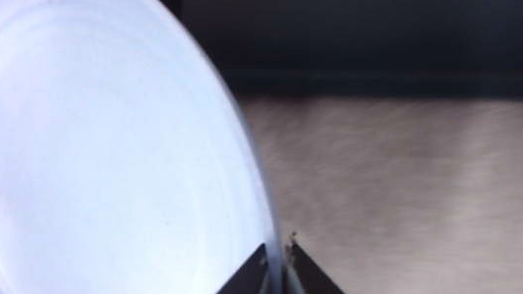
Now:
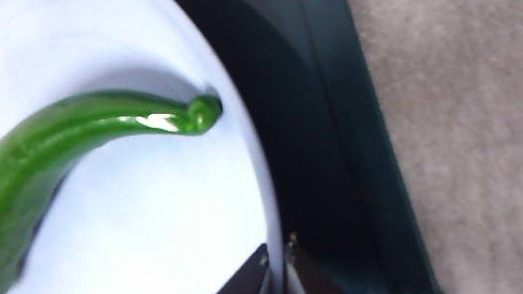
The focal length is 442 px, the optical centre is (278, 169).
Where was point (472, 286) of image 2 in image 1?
out of view
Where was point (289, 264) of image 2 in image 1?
on the gripper
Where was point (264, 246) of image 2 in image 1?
on the gripper
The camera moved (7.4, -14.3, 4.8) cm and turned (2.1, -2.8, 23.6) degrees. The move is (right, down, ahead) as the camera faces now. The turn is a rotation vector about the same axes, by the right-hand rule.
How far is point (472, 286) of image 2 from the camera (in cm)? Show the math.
Match in image 1: out of view, so can't triangulate
Depth by eye ≈ 12.3 cm
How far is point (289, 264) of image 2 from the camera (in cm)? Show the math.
Match in image 1: it moves with the camera, so can't triangulate
Depth by eye ≈ 11.4 cm
